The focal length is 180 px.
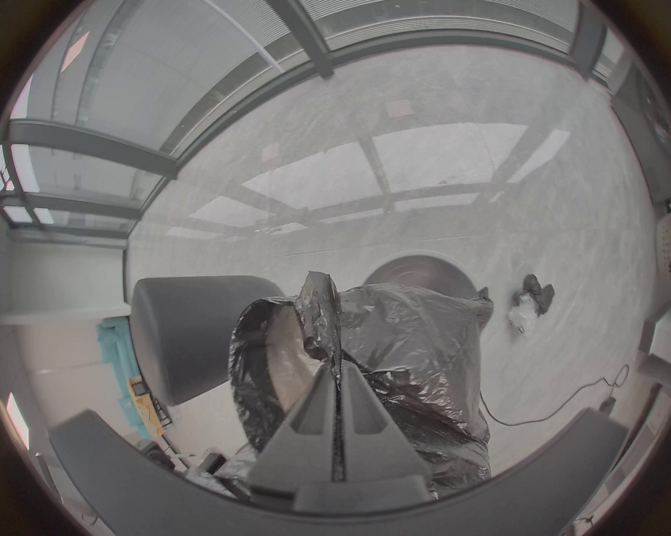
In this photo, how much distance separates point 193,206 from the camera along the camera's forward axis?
3.165 ft

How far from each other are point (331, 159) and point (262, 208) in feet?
1.120

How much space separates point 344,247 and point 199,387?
0.545 m

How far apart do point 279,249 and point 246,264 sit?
0.192m

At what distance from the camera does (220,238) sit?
32.39 inches

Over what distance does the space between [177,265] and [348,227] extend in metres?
1.277

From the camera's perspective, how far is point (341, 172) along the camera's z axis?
574 mm

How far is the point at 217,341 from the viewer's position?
0.353m

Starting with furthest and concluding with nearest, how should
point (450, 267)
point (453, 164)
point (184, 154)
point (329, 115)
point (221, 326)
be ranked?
point (184, 154) > point (329, 115) > point (453, 164) > point (221, 326) > point (450, 267)

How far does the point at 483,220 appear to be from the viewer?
16.09 inches

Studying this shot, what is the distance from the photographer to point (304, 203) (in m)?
0.628

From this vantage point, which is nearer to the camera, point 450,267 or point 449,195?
point 450,267

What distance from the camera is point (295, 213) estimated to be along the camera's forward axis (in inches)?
25.34

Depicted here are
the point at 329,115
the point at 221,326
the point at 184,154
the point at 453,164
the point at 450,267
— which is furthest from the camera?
the point at 184,154

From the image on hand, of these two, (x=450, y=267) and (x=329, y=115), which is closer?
(x=450, y=267)

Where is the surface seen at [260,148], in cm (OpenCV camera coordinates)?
(-35.8, -57.6, 73.5)

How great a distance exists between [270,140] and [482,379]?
4.032 feet

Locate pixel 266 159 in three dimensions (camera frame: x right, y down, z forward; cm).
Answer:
(-30.5, -48.6, 71.2)

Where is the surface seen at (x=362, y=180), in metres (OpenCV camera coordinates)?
(0.089, -0.280, 0.546)

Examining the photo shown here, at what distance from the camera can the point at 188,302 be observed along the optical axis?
0.328 meters

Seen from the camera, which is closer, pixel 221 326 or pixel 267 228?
pixel 221 326

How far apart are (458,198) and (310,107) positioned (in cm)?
71.4

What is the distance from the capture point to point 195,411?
42.27 inches
